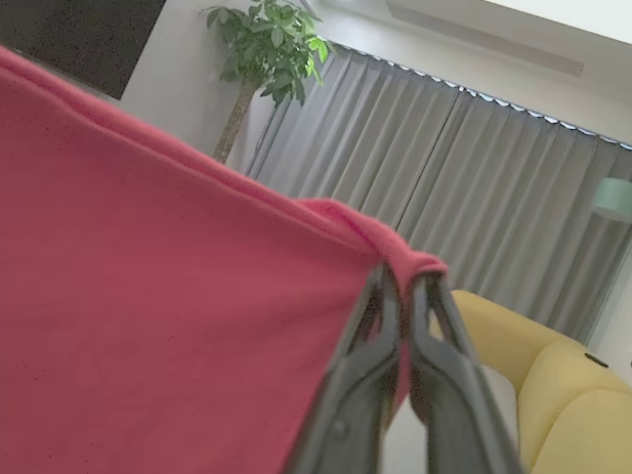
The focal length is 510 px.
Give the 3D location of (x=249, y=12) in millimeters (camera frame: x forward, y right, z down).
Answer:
(3470, -433, -1496)

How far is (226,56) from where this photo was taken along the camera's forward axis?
11.650ft

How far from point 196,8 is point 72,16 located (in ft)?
2.808

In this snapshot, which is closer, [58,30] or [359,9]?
[58,30]

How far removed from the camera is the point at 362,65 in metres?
3.995

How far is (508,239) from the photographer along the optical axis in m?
3.421

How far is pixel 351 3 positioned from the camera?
391.7 cm

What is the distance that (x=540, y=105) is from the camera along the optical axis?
3379 millimetres

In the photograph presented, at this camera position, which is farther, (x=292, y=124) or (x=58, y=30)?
(x=292, y=124)

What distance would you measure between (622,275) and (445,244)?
3.939 feet

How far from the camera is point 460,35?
3541 millimetres

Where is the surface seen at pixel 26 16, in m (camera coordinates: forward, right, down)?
(2.320, -1.213, -0.933)

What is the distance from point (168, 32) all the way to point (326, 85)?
4.529 feet

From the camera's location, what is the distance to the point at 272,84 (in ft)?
11.207

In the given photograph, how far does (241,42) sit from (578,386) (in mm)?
2813

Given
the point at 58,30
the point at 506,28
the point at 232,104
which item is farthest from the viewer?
the point at 232,104

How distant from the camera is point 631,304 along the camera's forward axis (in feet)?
7.768

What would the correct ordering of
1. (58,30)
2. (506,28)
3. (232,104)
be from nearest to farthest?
(58,30), (506,28), (232,104)

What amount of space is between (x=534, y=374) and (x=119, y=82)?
2.579 metres

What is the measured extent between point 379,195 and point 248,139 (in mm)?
1127

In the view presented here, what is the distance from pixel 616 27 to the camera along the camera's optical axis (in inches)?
100.16

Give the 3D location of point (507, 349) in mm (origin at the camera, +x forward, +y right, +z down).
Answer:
(2537, 1004, 596)
